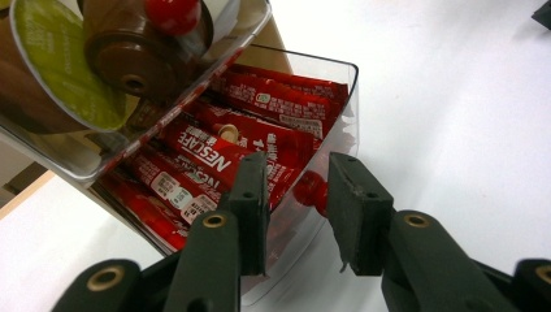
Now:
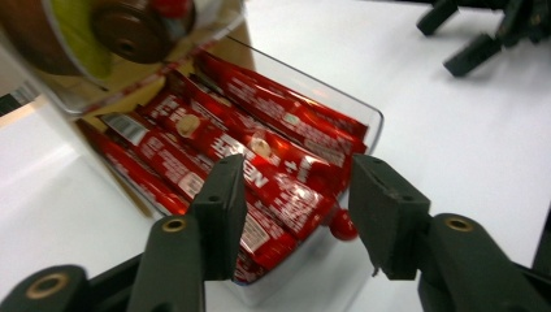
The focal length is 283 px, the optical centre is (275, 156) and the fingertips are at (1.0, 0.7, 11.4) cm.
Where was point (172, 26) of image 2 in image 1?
[188, 44]
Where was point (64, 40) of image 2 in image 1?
[52, 93]
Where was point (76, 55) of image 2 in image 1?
[72, 107]
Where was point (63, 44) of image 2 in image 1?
[53, 98]
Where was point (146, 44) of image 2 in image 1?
[155, 75]
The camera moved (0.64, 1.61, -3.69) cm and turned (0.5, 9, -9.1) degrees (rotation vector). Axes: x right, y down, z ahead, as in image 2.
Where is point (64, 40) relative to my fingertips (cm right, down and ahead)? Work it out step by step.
Match in image 1: (52, 93)
Lens distortion: small
Without the rotation = (52, 93) rotated by (-0.5, -9, 9.1) degrees = (-14, 43)
Parallax in x = -14 − 64 = -78 px
Pixels from centre = -14 − 275 = -289 px
Depth = (focal length × move right − pixels from centre × move ahead) / parallax = (283 × 0.64 − (-289) × (-3.69)) / (-78) = (181.12 − 1066.41) / (-78) = -885.29 / (-78) = 11.3 cm
Right of the camera = (x − centre x) × depth / focal length = (64 − 275) × 11.3 / 283 = -8.4 cm
Down from the camera = (y − centre y) × depth / focal length = (40 − 156) × 11.3 / 283 = -4.6 cm
Offset = (right, down, depth) − fingertips = (-8.4, -4.6, 11.3) − (1.0, 0.7, 11.4) = (-9.4, -5.3, -0.1) cm
Between the fingers? no
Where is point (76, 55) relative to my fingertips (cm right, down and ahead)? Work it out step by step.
Match in image 1: (72, 107)
Lens distortion: small
Without the rotation = (72, 107) rotated by (-0.5, -9, 9.1) degrees = (8, 63)
Parallax in x = 8 − 76 = -68 px
Pixels from centre = 8 − 275 = -267 px
Depth = (focal length × move right − pixels from centre × move ahead) / parallax = (283 × 0.64 − (-267) × (-3.69)) / (-68) = (181.12 − 985.23) / (-68) = -804.11 / (-68) = 11.8 cm
Right of the camera = (x − centre x) × depth / focal length = (76 − 275) × 11.8 / 283 = -8.3 cm
Down from the camera = (y − centre y) × depth / focal length = (55 − 156) × 11.8 / 283 = -4.2 cm
Offset = (right, down, depth) − fingertips = (-8.3, -4.2, 11.8) − (1.0, 0.7, 11.4) = (-9.3, -4.9, 0.4) cm
Between the fingers? no
